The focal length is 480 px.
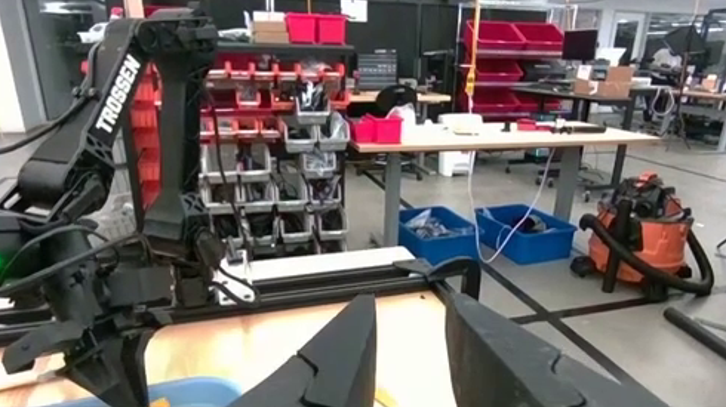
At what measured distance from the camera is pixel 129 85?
0.52 meters

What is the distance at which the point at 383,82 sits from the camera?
13.863ft

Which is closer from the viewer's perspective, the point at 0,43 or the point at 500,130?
the point at 500,130

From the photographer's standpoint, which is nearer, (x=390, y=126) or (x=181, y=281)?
(x=181, y=281)

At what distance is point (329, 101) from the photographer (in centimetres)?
217.9

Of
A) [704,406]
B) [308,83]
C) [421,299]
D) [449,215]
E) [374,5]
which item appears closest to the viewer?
[421,299]

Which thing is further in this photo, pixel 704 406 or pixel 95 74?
pixel 704 406

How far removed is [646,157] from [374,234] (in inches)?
144.38

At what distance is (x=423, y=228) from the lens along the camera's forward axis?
9.339 feet

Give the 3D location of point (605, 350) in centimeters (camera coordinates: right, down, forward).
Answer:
(100.1, 60.6, 193.6)

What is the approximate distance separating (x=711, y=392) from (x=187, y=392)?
1952mm

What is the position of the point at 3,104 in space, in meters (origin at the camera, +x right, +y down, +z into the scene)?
(-3.487, -0.960, 4.659)

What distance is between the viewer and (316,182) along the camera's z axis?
230.4cm

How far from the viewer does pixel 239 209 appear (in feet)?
7.15

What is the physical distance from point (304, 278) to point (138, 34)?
40.3cm

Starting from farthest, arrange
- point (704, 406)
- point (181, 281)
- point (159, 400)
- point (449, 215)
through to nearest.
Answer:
point (449, 215), point (704, 406), point (181, 281), point (159, 400)

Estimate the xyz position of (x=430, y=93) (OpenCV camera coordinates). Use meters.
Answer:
(0.581, -0.938, 4.184)

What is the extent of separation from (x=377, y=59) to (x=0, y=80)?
3.61 metres

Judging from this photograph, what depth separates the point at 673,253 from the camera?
7.578ft

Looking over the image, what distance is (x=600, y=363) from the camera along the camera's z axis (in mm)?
1849

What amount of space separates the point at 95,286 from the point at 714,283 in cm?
299.0

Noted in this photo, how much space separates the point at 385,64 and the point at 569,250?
226.8cm

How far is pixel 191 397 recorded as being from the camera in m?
0.49
